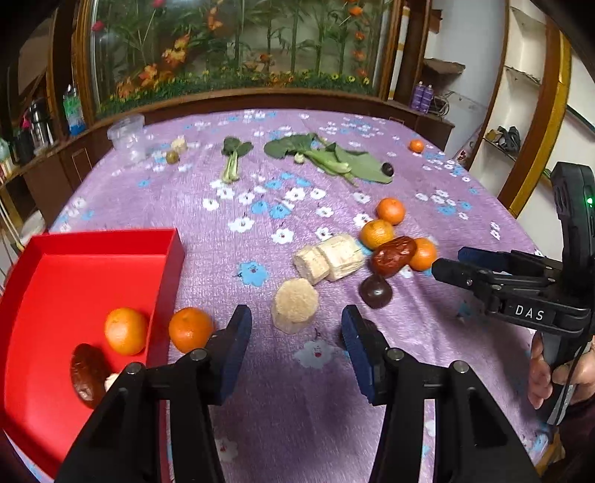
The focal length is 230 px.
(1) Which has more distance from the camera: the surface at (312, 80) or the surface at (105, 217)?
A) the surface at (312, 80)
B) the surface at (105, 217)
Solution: A
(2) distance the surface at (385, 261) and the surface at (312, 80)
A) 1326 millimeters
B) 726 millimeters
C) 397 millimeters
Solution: A
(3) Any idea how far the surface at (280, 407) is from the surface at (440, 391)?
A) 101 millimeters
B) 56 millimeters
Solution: A
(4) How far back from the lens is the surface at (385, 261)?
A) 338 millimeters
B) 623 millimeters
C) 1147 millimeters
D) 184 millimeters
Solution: D
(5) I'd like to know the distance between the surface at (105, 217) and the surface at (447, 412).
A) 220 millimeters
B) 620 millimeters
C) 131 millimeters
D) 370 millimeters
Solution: D
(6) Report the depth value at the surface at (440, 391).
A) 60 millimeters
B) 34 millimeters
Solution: A
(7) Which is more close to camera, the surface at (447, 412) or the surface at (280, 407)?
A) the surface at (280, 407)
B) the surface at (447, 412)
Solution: B
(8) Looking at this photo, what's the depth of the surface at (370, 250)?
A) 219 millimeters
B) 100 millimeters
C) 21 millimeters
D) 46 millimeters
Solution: A
